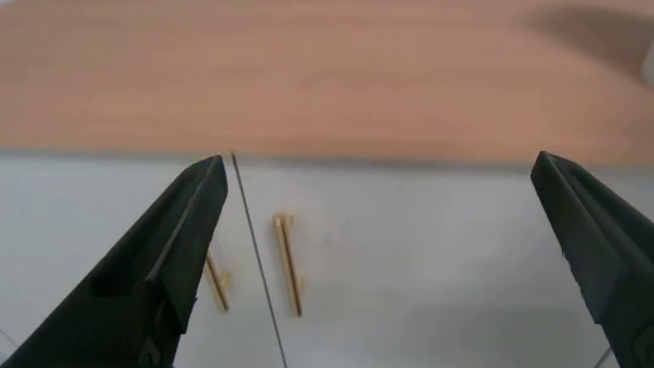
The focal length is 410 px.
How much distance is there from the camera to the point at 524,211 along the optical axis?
0.35 meters

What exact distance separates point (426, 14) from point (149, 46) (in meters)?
0.34

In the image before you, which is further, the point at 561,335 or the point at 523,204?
the point at 561,335

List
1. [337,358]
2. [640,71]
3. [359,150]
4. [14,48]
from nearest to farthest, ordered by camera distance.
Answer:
1. [359,150]
2. [640,71]
3. [14,48]
4. [337,358]

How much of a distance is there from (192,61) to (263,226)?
0.18m

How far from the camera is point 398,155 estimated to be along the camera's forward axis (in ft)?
0.99

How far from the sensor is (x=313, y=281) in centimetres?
44.9

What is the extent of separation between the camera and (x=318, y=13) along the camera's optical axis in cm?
53.8

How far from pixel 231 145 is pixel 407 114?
13.9cm

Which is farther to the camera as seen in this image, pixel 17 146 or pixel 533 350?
pixel 533 350

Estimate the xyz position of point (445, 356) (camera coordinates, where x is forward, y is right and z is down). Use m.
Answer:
(0.544, 0.163, 0.235)

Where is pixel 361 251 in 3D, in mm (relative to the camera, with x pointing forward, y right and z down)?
(405, 35, 67)

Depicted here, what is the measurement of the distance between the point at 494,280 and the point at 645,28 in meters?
0.36

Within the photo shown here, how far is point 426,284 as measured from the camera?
1.421 ft

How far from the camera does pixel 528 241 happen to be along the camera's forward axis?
0.38 meters

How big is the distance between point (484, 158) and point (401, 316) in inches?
10.27

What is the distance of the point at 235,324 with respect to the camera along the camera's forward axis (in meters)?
0.53

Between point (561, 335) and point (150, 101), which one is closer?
point (150, 101)

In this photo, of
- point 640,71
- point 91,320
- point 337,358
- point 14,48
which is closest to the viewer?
point 91,320

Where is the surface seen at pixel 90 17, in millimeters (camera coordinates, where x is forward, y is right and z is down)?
(552, -312, -220)

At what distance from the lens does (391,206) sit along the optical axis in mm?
359

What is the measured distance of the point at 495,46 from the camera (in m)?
0.43

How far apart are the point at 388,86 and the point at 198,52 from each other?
0.21 m
